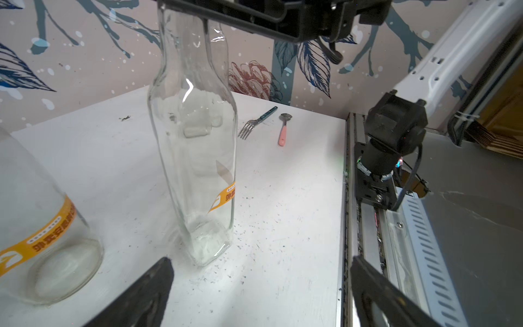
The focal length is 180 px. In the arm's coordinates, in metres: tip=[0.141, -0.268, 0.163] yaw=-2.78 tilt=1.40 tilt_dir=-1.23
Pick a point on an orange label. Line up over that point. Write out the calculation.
Orange label: pixel (226, 197)
Going straight down, the gripper lands: below the picture
Gap right in the picture: about -0.030 m
Gap up in the picture: about 0.077 m
Picture right, in the arm's axes = (cos(yaw), sin(yaw)) = (cos(-2.78), sin(-2.78)) = (-0.935, -0.354)
Picture up, in the arm's axes = (-sin(yaw), cos(yaw)) = (0.354, -0.935)
Move = gap right * picture right + gap up * picture up = -0.030 * (-0.935, -0.354) + 0.077 * (0.354, -0.935) = (0.055, -0.061) m
Target = tip + move = (0.141, -0.268) + (0.055, -0.061) = (0.196, -0.329) m
Length of the move = sqrt(0.055^2 + (-0.061)^2) = 0.082 m
Lined up to begin with (within 0.02 m)? 0.082 >= 0.02, so no
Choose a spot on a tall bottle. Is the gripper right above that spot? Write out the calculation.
Tall bottle: pixel (42, 240)
Going straight down, the gripper lands: below the picture
Gap right in the picture: about -0.185 m
Gap up in the picture: about 0.043 m
Picture right, in the arm's axes = (cos(yaw), sin(yaw)) = (cos(-2.78), sin(-2.78)) = (-0.935, -0.354)
Picture up, in the arm's axes = (-sin(yaw), cos(yaw)) = (0.354, -0.935)
Move = gap right * picture right + gap up * picture up = -0.185 * (-0.935, -0.354) + 0.043 * (0.354, -0.935) = (0.188, 0.025) m
Target = tip + move = (0.141, -0.268) + (0.188, 0.025) = (0.329, -0.243) m
Length of the move = sqrt(0.188^2 + 0.025^2) = 0.190 m
Lined up (within 0.02 m)? 0.190 >= 0.02, so no
